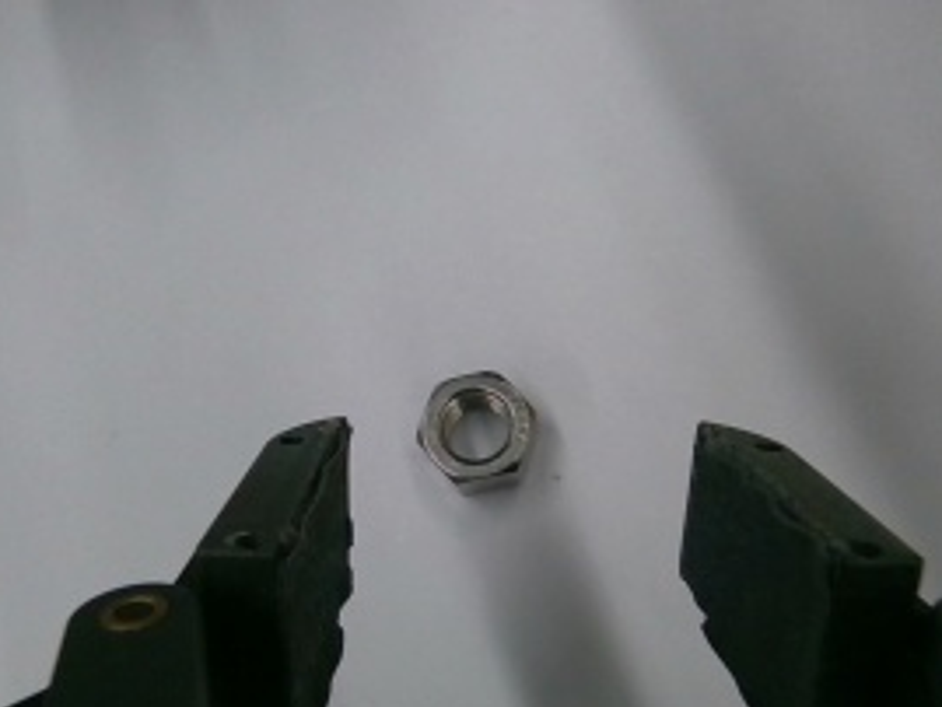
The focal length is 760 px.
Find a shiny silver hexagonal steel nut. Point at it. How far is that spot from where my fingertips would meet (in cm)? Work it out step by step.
Where the fingertips would meet: pixel (503, 464), depth ≈ 11.2 cm
Shiny silver hexagonal steel nut: pixel (478, 393), depth ≈ 15.0 cm
Ahead = object depth − fingertip depth = 15.0 − 11.2 = 3.8 cm
Right of the fingertips ≈ -0.2 cm
Down from the fingertips ≈ -1.2 cm
Total distance = √(ahead² + right² + down²) = √(3.8² + (-0.2)² + (-1.2)²) = 4.0 cm
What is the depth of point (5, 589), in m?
0.162
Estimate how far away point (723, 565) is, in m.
0.090
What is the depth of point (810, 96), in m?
0.168
